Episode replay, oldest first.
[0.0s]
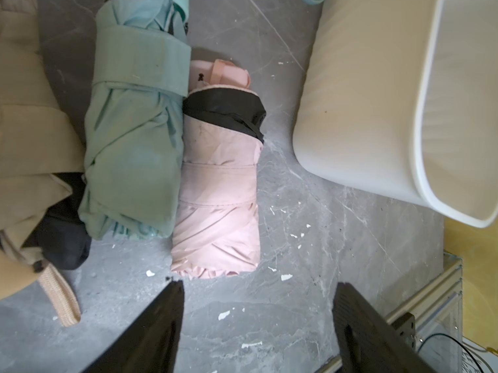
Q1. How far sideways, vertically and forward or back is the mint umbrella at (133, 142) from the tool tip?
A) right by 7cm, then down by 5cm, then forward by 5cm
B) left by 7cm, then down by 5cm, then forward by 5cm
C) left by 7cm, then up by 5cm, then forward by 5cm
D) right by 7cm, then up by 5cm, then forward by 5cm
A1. C)

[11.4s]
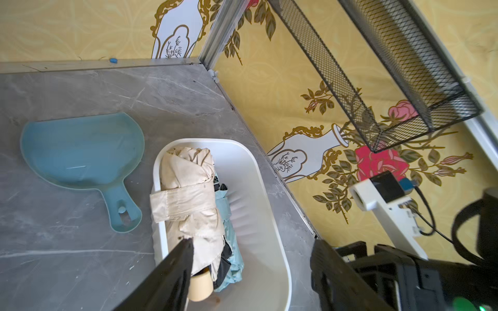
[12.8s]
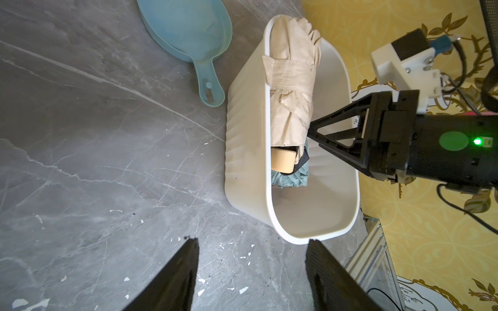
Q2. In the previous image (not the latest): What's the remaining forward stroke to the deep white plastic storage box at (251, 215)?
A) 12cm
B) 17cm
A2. B)

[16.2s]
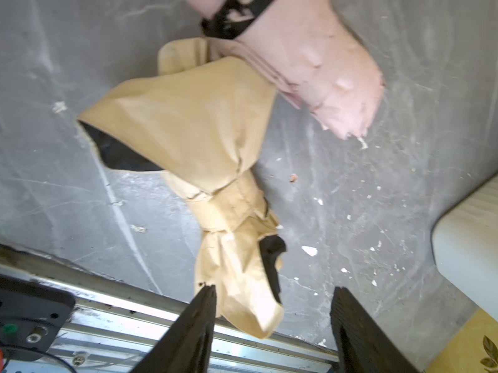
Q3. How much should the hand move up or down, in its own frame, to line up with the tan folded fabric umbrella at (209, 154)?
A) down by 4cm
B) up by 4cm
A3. B)

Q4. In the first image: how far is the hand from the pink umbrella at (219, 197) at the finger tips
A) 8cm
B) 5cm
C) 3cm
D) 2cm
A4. A)

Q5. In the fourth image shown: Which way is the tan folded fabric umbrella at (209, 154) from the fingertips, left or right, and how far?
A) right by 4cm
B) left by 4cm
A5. B)

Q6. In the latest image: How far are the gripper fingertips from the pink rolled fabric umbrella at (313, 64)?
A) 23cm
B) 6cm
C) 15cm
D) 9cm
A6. C)

